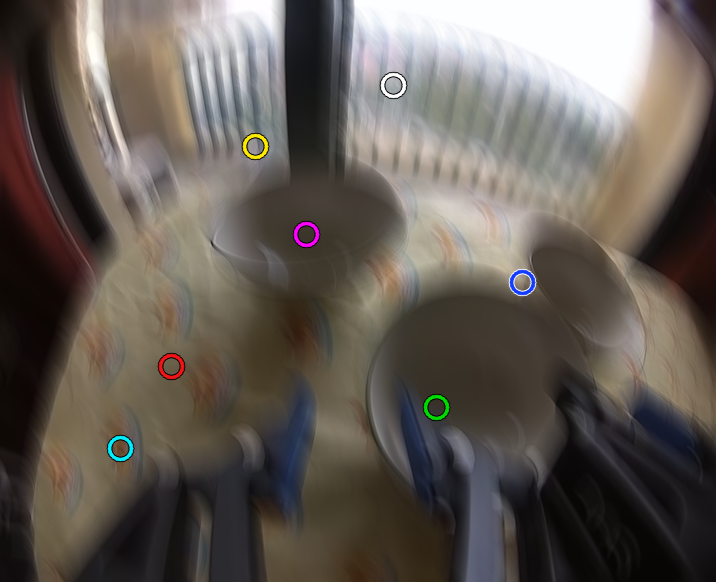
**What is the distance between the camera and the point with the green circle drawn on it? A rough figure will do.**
14 cm.

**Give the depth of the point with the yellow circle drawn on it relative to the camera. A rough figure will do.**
188 cm.

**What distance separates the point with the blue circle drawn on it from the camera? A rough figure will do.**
18 cm.

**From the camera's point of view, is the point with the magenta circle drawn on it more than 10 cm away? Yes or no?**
Yes.

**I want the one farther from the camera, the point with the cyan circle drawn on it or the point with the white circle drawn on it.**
The point with the white circle drawn on it.

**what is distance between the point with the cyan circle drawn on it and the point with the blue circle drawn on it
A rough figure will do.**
31 cm.

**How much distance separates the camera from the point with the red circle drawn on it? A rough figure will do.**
17 cm.

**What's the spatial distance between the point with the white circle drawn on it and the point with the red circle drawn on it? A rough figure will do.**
49 cm.

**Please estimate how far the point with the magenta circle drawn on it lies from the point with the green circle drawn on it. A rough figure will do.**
16 cm.

